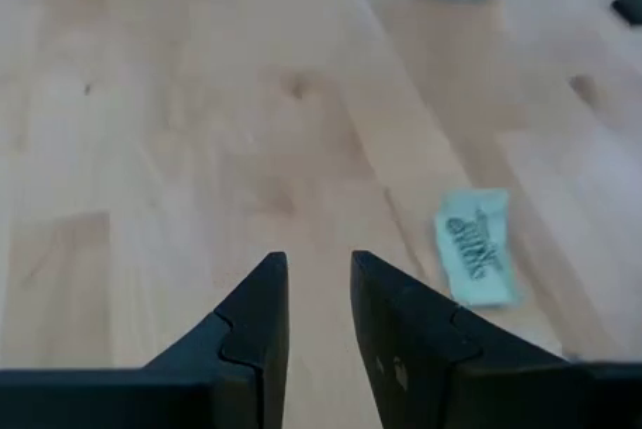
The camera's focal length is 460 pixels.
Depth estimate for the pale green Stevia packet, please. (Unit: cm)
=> 21.8
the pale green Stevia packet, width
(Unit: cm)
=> 3.1
